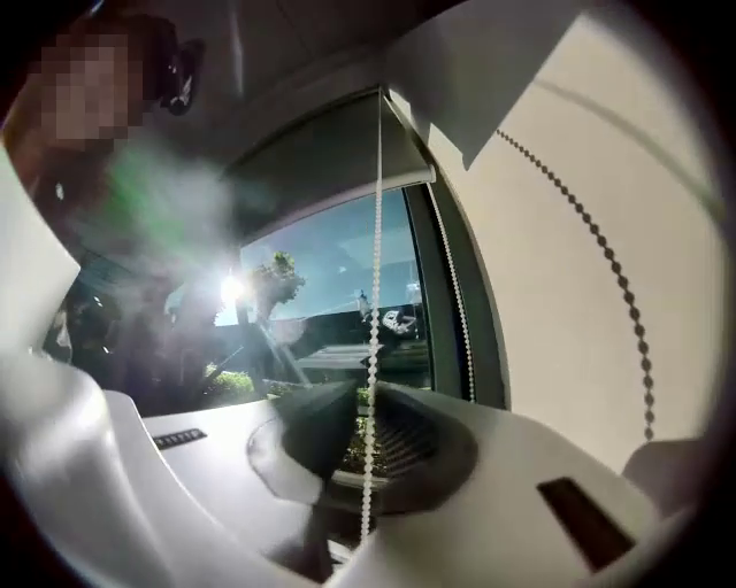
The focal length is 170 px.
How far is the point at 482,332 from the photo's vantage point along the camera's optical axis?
6.88 inches

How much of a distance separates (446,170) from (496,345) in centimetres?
26.9

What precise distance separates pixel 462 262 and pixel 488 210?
0.251 ft

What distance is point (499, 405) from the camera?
0.462 feet

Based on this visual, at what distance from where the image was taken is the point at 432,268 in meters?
0.25

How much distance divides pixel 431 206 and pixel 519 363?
0.908 ft

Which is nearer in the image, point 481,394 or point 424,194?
point 481,394

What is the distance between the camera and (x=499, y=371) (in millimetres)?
153

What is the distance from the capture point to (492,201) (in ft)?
0.43

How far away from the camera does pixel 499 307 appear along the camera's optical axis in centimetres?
15.7

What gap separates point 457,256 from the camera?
216 millimetres

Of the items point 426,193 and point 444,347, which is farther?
point 426,193

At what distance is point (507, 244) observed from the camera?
0.13m

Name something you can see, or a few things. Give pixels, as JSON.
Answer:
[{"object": "dark band", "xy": [327, 155]}, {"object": "chain", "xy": [376, 229]}]

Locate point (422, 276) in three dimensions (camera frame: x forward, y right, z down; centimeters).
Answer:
(25.3, 8.3, -2.9)

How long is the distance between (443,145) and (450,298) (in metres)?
0.24

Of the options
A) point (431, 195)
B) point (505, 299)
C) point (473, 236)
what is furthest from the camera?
point (431, 195)

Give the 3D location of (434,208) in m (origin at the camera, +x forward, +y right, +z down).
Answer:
(0.275, 0.116, -0.153)
